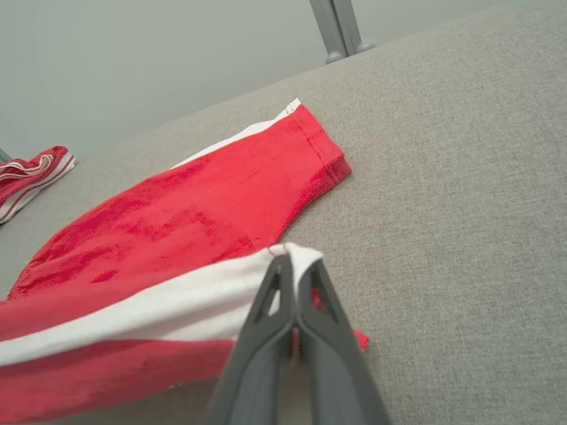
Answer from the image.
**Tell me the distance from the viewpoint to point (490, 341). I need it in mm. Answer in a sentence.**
Point (490, 341) has a depth from the camera of 199 mm.

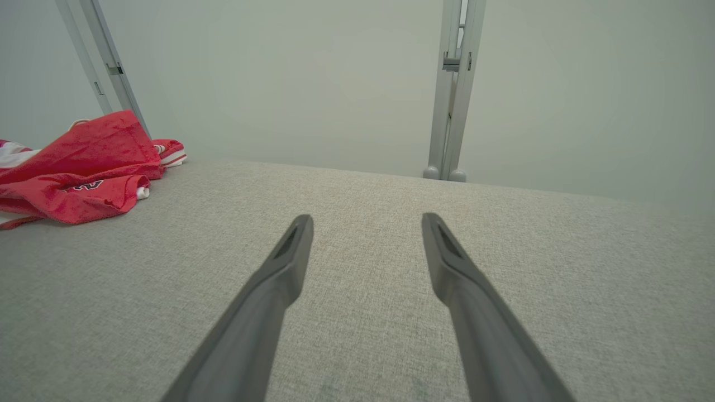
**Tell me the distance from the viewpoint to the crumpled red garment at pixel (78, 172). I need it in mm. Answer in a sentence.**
The crumpled red garment at pixel (78, 172) has a depth from the camera of 338 mm.

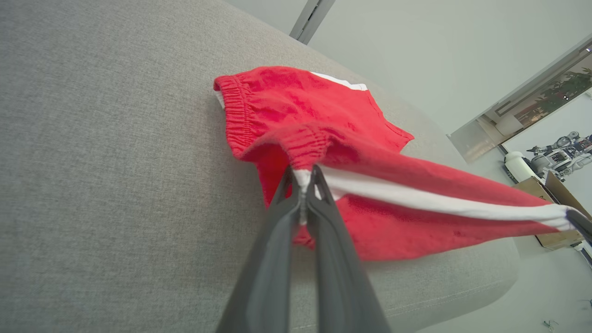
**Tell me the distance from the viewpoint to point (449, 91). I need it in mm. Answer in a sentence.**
Point (449, 91) has a depth from the camera of 1027 mm.

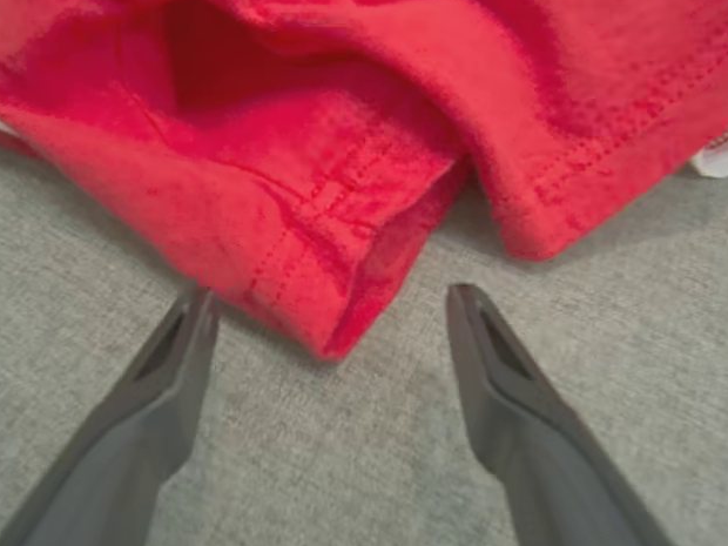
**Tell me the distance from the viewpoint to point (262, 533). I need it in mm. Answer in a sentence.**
Point (262, 533) has a depth from the camera of 105 mm.

